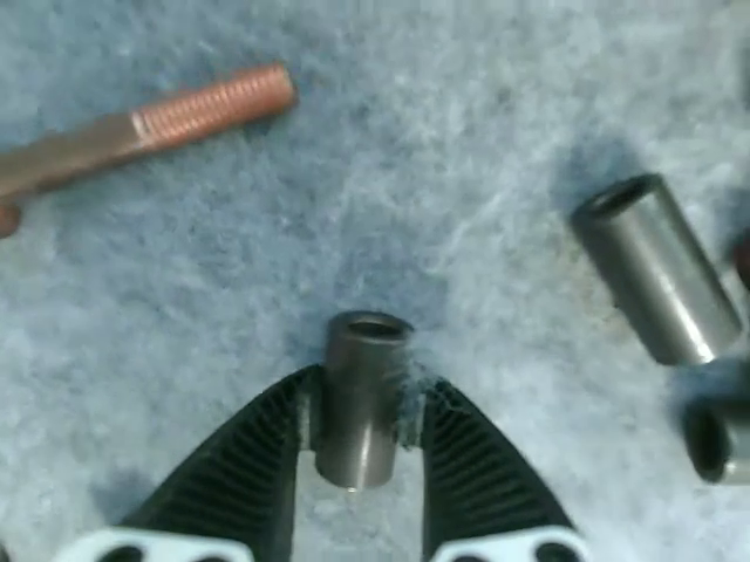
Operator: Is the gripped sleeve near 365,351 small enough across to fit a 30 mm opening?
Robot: yes
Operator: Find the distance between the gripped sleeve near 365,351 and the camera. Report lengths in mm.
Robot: approximately 100 mm
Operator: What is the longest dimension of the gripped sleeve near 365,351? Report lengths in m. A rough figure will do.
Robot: approximately 0.04 m
